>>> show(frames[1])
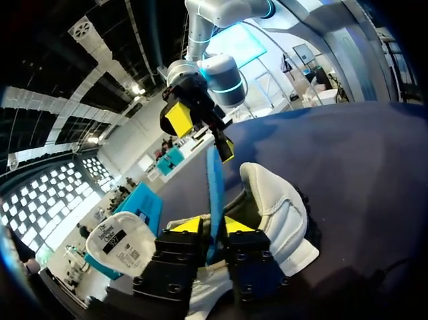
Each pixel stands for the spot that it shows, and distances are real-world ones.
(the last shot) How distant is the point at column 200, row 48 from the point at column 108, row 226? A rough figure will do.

68 centimetres

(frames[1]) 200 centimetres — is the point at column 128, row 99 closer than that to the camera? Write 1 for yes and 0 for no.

0

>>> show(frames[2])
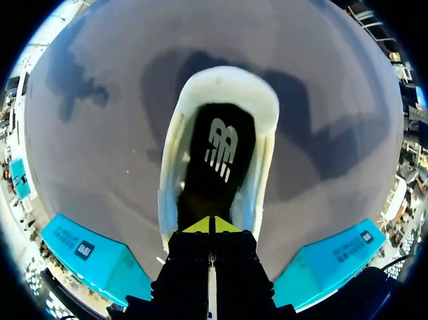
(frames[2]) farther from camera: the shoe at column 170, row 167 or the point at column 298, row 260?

The point at column 298, row 260

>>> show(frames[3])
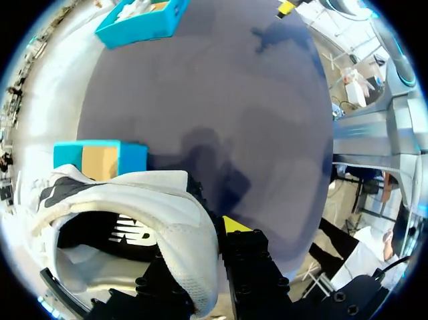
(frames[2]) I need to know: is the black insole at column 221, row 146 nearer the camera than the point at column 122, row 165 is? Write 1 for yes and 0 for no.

1

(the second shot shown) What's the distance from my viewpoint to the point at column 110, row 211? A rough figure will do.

21 centimetres

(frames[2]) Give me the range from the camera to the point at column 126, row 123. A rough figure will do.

16 centimetres

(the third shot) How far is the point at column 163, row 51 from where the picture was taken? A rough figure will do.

34 centimetres

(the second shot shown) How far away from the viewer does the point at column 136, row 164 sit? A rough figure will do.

18 centimetres

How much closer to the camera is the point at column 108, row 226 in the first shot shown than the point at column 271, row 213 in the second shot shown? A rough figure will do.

10 centimetres

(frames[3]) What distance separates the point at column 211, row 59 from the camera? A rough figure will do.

35 centimetres

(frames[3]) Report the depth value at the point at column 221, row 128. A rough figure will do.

37 centimetres

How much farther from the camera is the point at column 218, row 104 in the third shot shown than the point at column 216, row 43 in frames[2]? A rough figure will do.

24 centimetres

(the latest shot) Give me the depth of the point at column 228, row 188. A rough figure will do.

38 centimetres

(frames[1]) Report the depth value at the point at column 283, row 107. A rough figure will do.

269 centimetres

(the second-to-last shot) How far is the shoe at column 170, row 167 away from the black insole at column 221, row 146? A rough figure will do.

6 centimetres

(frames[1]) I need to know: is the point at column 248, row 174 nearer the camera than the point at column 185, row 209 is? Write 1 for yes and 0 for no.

1

